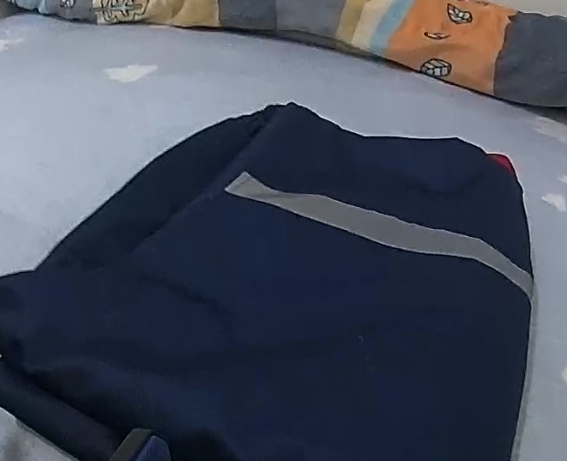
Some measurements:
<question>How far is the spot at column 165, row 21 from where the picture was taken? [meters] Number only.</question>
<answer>0.909</answer>
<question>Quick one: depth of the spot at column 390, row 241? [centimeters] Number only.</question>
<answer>31.3</answer>
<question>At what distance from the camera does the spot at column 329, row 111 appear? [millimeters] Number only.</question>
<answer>618</answer>
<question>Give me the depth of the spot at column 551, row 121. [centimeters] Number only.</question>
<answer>70.7</answer>
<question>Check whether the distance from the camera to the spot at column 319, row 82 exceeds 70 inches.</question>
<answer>No</answer>
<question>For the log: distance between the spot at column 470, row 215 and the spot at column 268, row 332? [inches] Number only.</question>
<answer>7.0</answer>
